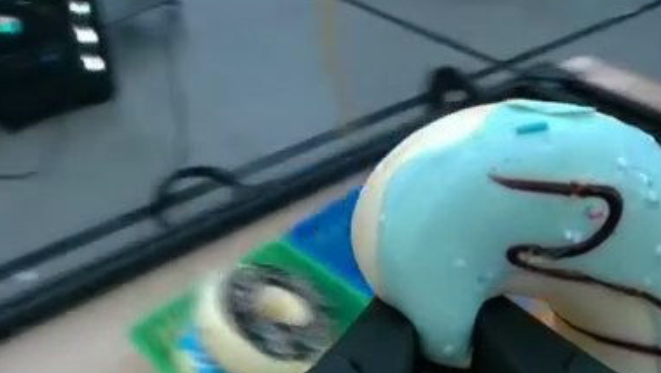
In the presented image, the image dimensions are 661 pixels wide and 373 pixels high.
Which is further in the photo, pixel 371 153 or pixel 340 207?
pixel 371 153

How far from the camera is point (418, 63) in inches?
108.04

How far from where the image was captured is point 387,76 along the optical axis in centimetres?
261.2

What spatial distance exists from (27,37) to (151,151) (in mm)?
583

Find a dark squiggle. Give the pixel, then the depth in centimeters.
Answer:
(616, 211), 8.6 centimeters

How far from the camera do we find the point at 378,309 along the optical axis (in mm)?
89

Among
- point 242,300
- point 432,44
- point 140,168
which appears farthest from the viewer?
point 432,44

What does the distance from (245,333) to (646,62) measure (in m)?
3.07

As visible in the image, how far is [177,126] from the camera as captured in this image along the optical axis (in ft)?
7.31

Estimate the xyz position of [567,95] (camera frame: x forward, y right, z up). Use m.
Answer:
(0.642, 0.277, 0.106)

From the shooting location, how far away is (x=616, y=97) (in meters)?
0.63

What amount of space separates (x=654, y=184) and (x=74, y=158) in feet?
7.12

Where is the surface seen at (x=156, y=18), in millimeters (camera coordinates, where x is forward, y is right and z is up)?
(3158, -929, 904)

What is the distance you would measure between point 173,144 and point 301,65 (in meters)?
0.84

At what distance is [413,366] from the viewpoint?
0.07m

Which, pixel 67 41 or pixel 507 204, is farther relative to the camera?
pixel 67 41

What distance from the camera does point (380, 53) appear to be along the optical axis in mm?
2842

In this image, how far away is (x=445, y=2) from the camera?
3.49m
